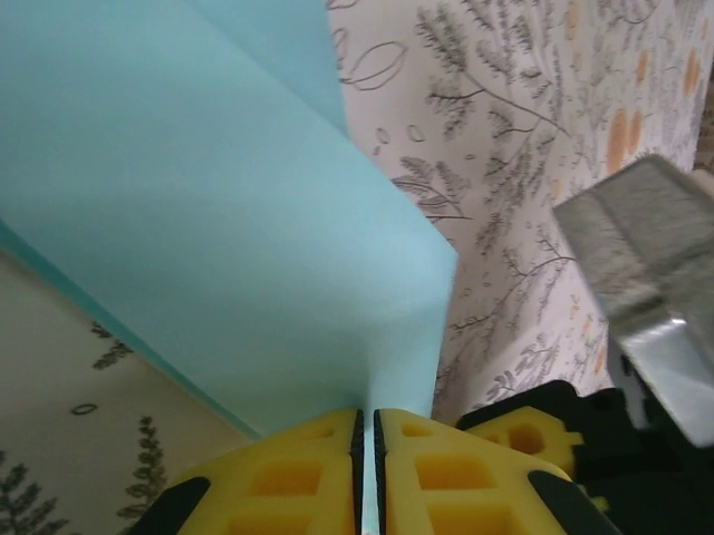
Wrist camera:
**Question:** Quick one: how much further out is the point at 666,469 than the paper located at 224,223? (Unit: meters)
**Answer:** The point at 666,469 is farther by 0.025 meters.

**Question:** Judging by depth only, is the point at 306,445 nearer to the viewer than the point at 444,368? Yes or no?
**Answer:** Yes

**Question:** Camera distance of the point at 280,89? (Unit: meters)
**Answer:** The depth is 0.079 meters.

